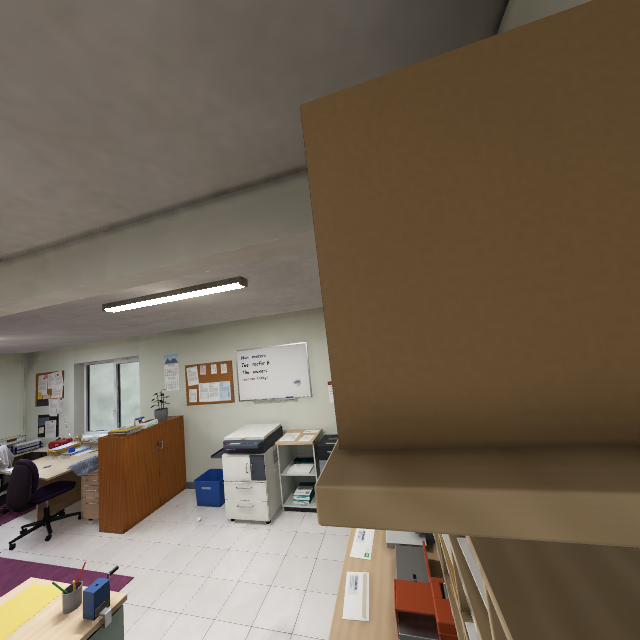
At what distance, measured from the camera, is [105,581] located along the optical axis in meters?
1.209

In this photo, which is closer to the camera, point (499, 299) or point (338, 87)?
point (499, 299)

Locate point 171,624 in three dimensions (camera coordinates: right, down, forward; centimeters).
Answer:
(-114.5, 234.8, 192.9)

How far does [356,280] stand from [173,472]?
15.962 feet

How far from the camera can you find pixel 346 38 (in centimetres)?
50.2

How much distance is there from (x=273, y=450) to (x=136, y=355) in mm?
3174

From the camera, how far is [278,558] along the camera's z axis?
2437mm

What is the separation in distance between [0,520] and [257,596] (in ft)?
14.811

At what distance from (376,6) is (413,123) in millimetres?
526

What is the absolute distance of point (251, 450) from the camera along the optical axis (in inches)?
120.82

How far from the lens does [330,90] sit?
1.969 feet

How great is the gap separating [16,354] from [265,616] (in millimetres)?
6780

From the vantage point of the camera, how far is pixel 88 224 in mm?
1025

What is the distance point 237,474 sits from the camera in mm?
3051

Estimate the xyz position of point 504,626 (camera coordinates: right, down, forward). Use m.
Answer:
(0.172, 0.286, 0.234)

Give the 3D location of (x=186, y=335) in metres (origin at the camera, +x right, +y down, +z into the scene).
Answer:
(-2.277, 0.264, 4.266)

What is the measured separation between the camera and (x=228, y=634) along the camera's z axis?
1.814m

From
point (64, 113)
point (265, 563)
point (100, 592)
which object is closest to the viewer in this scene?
point (64, 113)

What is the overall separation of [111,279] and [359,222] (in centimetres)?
126.2

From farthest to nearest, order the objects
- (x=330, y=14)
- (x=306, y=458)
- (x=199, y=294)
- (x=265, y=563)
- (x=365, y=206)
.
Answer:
(x=306, y=458)
(x=265, y=563)
(x=199, y=294)
(x=330, y=14)
(x=365, y=206)

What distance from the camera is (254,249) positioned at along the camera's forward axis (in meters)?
0.916

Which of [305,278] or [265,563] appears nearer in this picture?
[305,278]

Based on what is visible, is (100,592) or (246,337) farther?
(246,337)
